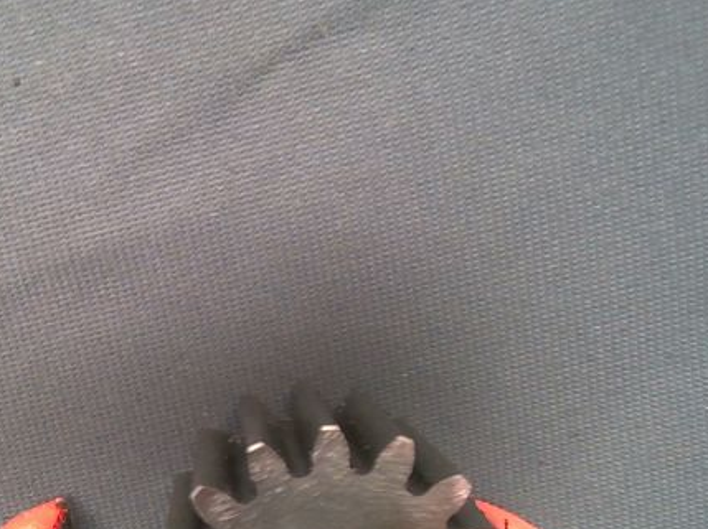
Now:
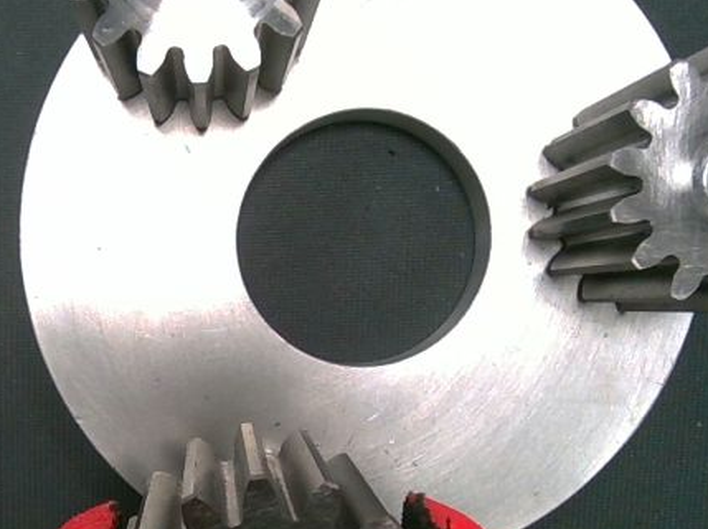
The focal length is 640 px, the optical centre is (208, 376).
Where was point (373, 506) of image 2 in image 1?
on the gripper
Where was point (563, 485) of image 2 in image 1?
out of view
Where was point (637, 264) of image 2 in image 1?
out of view
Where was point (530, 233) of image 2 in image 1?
out of view
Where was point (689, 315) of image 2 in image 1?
out of view
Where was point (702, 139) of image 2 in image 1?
out of view
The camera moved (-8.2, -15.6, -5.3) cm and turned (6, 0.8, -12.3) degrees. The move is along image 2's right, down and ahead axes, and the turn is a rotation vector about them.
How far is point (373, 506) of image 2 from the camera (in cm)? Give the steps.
In image 1: it moves with the camera, so can't triangulate
Depth by eye ~ 8.0 cm
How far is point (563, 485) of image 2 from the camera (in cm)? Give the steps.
In image 1: out of view, so can't triangulate
Depth by eye ~ 13.0 cm
